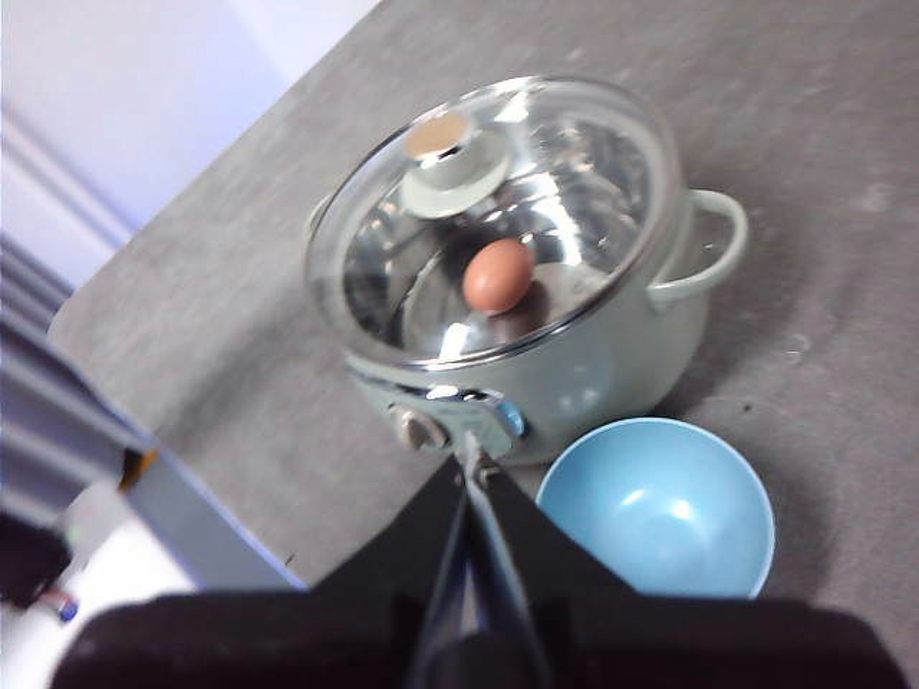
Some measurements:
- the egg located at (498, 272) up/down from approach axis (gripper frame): 4.0 cm down
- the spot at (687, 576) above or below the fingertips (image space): below
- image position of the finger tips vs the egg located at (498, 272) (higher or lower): lower
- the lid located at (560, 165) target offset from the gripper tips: 6.4 cm to the right / 2.4 cm up / 35.1 cm forward
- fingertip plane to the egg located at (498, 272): 30.5 cm
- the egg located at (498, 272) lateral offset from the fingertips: 2.0 cm to the right
